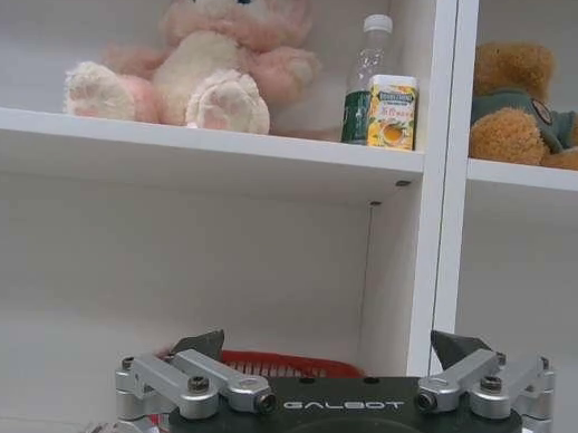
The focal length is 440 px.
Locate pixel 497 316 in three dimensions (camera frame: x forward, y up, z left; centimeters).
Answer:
(58.3, -13.8, -28.8)

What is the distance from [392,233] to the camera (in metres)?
0.459

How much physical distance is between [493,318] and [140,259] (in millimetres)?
490

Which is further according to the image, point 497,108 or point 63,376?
point 63,376

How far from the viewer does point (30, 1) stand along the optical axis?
2.054 feet

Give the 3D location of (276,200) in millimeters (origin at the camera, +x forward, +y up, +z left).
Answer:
(596, 21, 17)

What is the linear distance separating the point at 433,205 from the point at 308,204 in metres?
0.252

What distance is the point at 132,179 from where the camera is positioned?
555 millimetres

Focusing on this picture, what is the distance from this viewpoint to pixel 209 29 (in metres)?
0.506

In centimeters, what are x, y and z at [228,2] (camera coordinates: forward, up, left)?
(50.6, 24.2, 6.8)

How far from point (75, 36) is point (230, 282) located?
1.318 feet

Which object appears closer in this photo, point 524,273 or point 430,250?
point 430,250

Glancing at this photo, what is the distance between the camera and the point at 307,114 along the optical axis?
609mm

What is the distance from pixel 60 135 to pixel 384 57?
1.088 feet

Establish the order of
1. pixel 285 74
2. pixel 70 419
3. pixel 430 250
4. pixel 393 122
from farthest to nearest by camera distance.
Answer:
1. pixel 70 419
2. pixel 285 74
3. pixel 393 122
4. pixel 430 250

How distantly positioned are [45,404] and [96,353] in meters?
0.093

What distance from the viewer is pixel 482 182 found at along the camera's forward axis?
37.1cm

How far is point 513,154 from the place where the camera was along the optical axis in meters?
0.380

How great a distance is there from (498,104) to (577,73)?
0.232 metres

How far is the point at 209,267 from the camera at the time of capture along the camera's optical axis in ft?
1.931

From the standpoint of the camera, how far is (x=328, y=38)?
2.039 feet

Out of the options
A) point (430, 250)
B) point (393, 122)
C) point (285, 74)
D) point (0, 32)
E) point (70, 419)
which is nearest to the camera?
point (430, 250)

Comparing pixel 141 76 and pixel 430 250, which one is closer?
pixel 430 250
